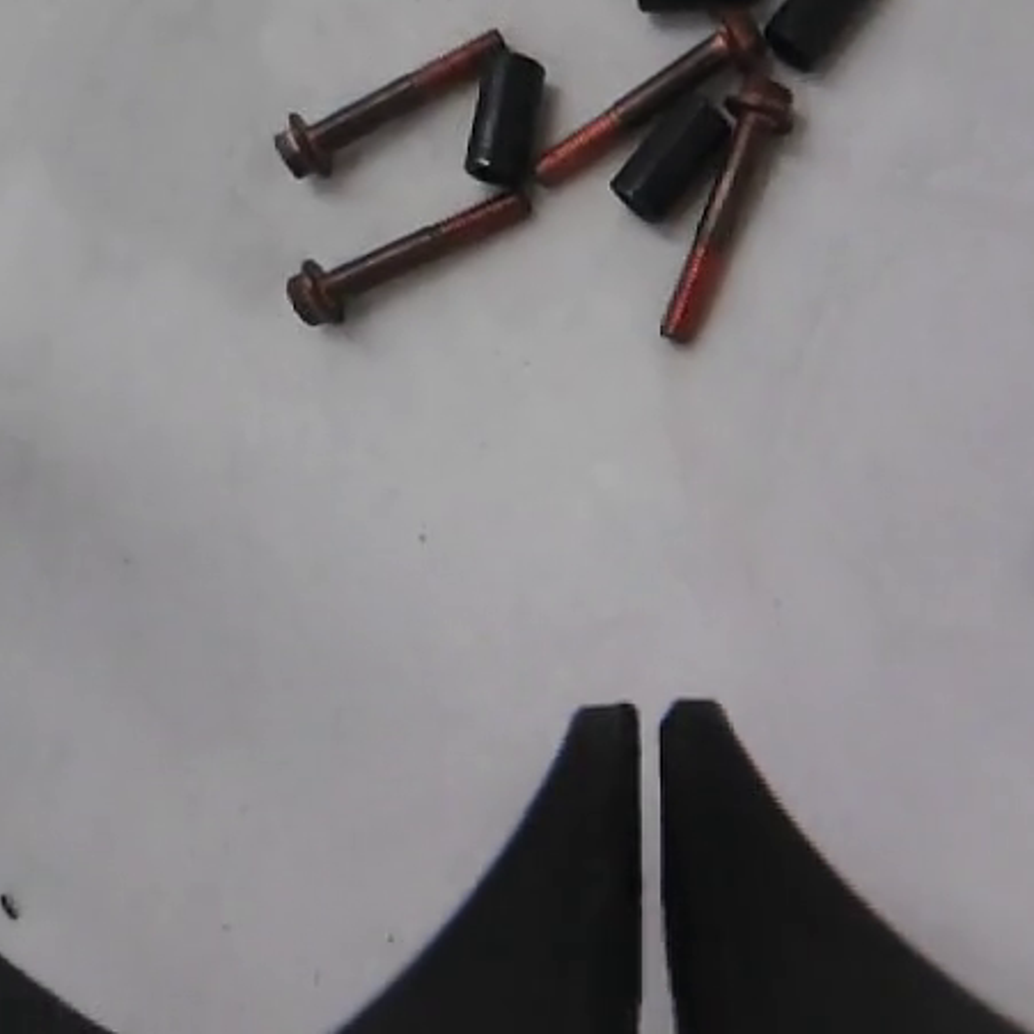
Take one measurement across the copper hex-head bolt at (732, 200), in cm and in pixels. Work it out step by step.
Real span ≈ 7.1 cm
Endpoints: (692, 339), (769, 78)
Apparent span = √((769 - 692)² + (339 - 78)²) = 272 px
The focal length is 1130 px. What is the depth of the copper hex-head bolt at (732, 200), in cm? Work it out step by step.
Distance = focal length × real span / apparent span = 1130 × 7.1 / 272 = 29.5 cm
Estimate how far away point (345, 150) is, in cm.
33.4
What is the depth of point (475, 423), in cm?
31.6
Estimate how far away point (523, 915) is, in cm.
8.0
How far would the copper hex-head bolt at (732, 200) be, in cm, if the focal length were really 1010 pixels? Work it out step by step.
Distance = focal length × real span / apparent span = 1010 × 7.1 / 272 = 26.4 cm
